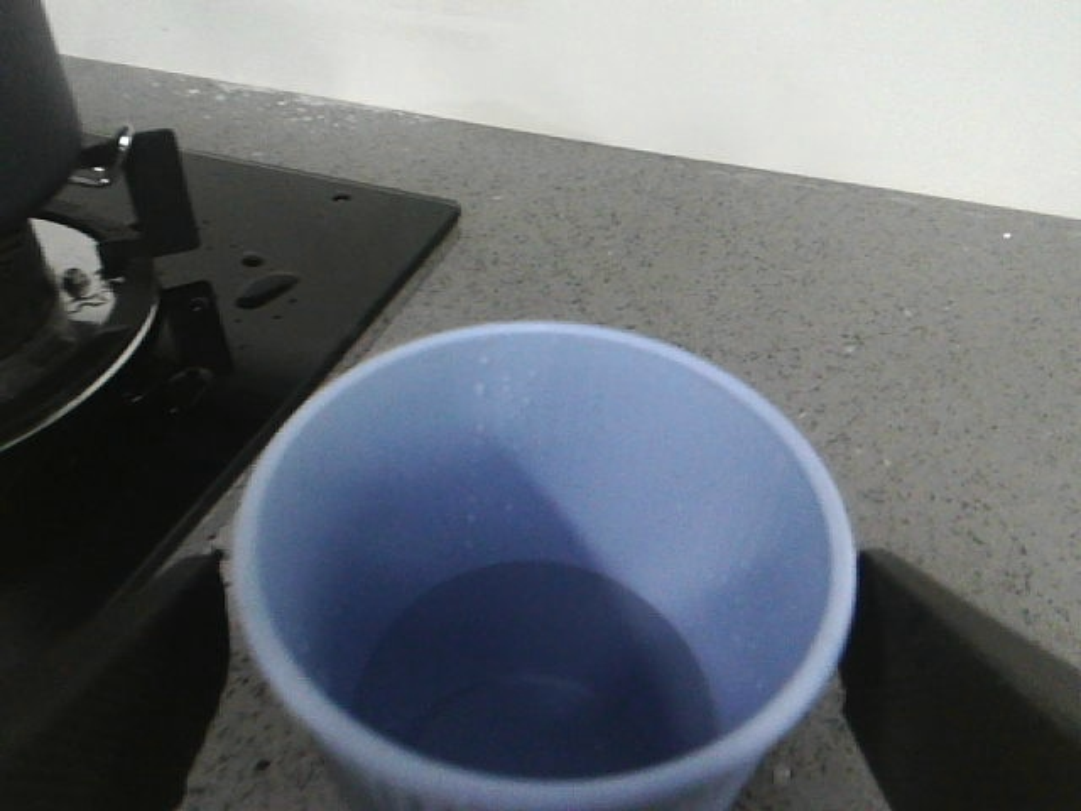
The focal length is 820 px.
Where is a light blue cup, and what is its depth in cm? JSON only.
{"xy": [546, 561], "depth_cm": 16.6}
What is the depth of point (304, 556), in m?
0.124
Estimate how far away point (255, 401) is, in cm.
28.6
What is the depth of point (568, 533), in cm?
16.4
